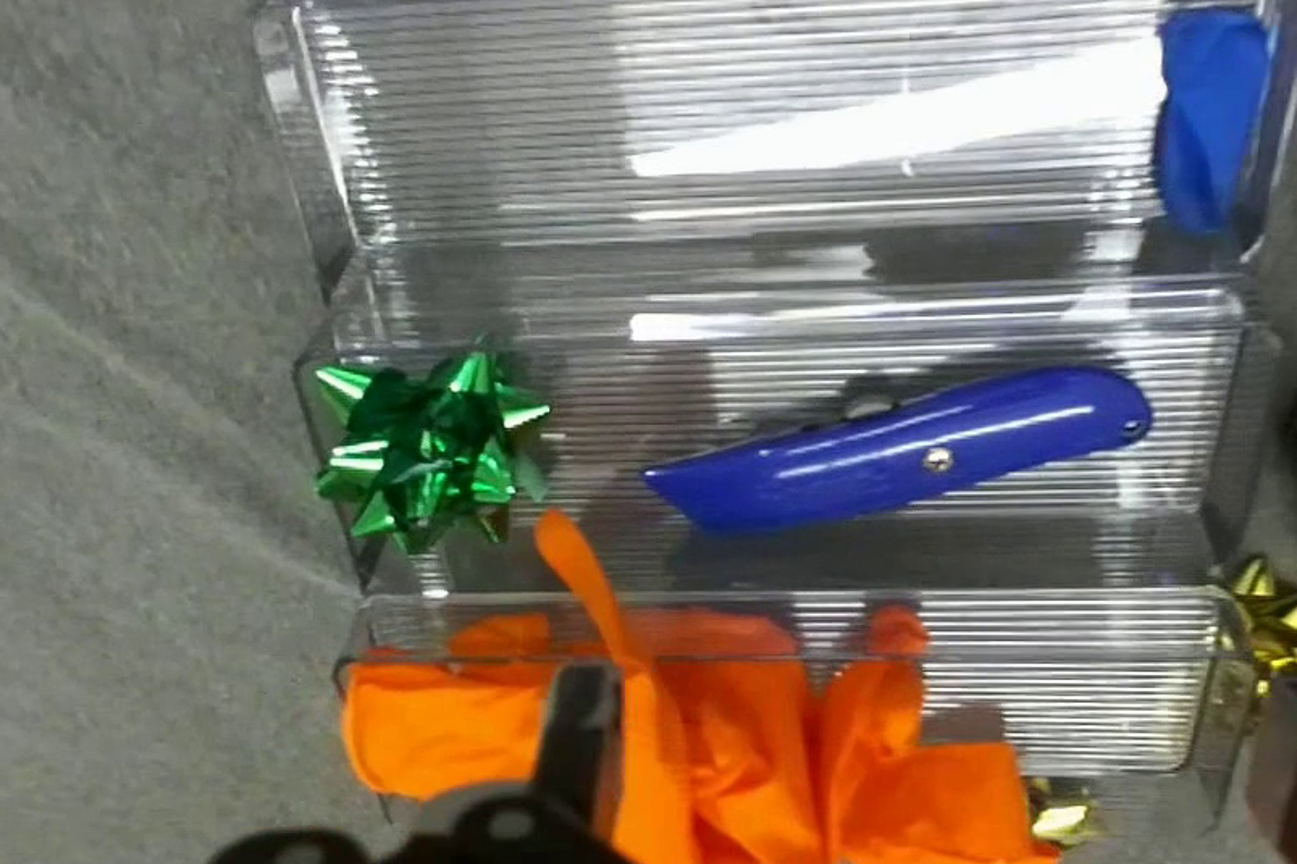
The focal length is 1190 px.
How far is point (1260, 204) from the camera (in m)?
0.31
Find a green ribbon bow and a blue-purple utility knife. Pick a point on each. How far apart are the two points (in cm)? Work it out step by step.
Green ribbon bow: at (423, 462), depth ≈ 32.6 cm
Blue-purple utility knife: at (997, 425), depth ≈ 31.8 cm
Difference across the image ≈ 15.6 cm
Depth difference = 32.6 - 31.8 = 0.8 cm
Distance = √(difference across the image² + depth difference²) = √(15.6² + 0.8²) = 15.6 cm
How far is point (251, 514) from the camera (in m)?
0.43
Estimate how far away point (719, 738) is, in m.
0.31
